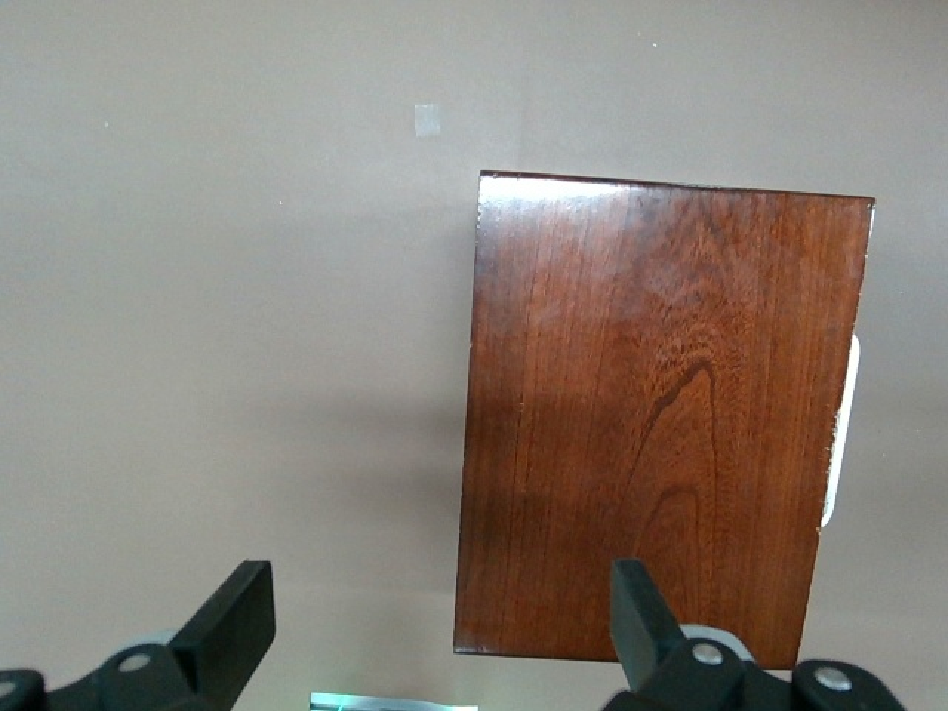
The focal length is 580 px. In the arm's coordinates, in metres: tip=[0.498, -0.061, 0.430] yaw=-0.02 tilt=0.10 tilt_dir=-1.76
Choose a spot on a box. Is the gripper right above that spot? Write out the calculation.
Box: at (651, 430)
Going straight down, the gripper lands at: (469, 390)
Gap right in the picture ≈ 0.124 m
Gap up in the picture ≈ -0.031 m
Picture right, in the arm's axes = (cos(yaw), sin(yaw)) = (cos(-0.02), sin(-0.02)) = (1.000, -0.020)
Picture up, in the arm's axes = (-sin(yaw), cos(yaw)) = (0.020, 1.000)
Move = gap right · picture right + gap up · picture up = 0.124 · (1.000, -0.020) + (-0.031) · (0.020, 1.000) = (0.123, -0.033) m
Goal = tip + move = (0.498, -0.061) + (0.123, -0.033) = (0.621, -0.094) m
Distance to move = √(0.123² + (-0.033)²) = 0.127 m
Lined up (within 0.02 m)? 0.127 ≥ 0.02, so no
